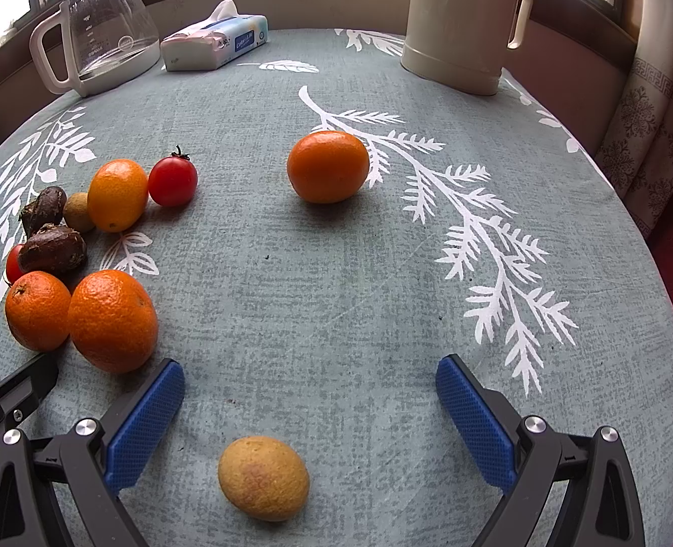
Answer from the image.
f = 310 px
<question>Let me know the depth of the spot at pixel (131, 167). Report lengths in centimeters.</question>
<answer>13.6 centimeters</answer>
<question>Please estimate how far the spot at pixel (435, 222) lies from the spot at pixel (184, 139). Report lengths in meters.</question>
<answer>0.185 meters</answer>
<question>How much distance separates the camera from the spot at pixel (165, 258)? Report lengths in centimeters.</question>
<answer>13.6 centimeters</answer>
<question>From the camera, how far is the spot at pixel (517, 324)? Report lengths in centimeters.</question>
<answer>12.4 centimeters</answer>
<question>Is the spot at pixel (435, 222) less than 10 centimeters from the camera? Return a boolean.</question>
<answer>False</answer>
